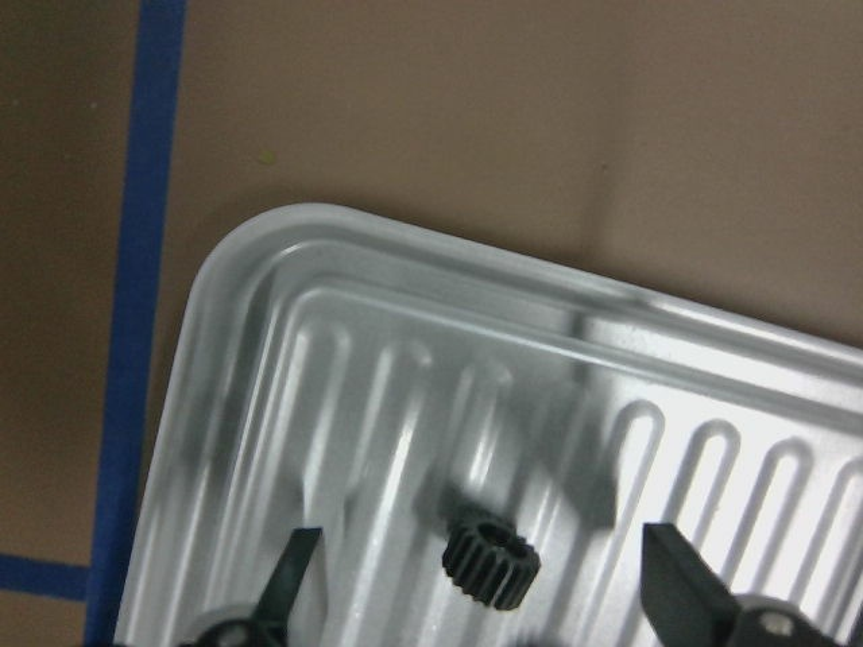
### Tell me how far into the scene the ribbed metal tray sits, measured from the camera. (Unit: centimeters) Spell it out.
Fifteen centimetres

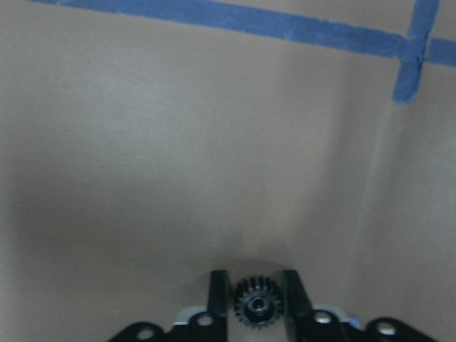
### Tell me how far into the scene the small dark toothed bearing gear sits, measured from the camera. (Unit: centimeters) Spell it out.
Fourteen centimetres

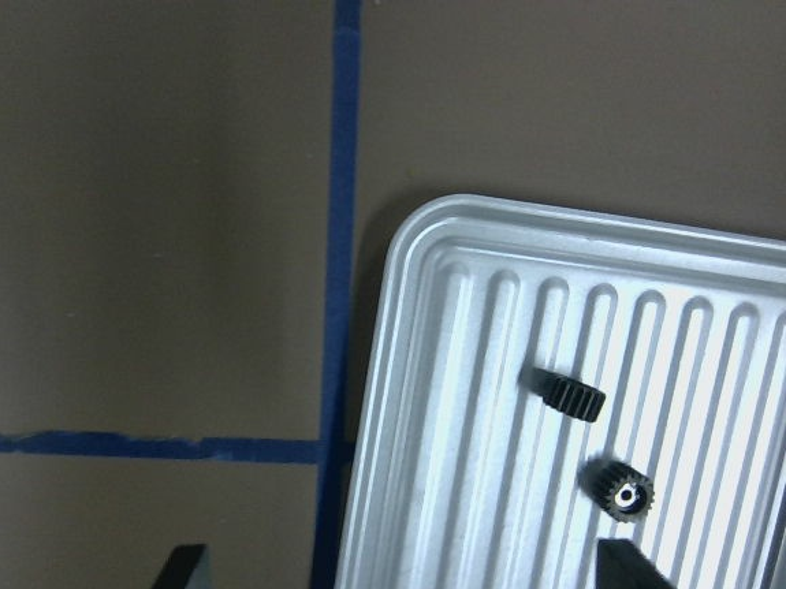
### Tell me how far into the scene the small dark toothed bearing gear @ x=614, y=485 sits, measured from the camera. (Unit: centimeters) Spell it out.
Twenty-four centimetres

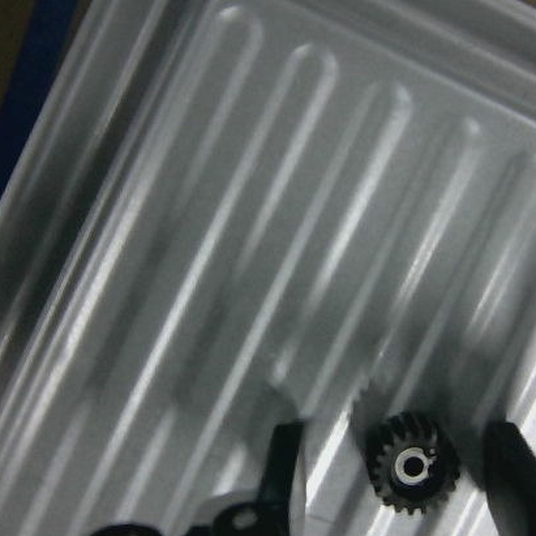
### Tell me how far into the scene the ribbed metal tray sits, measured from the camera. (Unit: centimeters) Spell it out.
Fifteen centimetres

